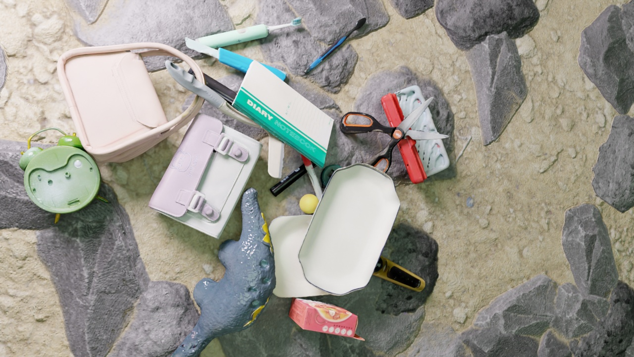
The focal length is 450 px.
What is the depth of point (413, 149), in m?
0.929
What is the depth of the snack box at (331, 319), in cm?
88.8
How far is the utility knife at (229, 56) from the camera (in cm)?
90.0
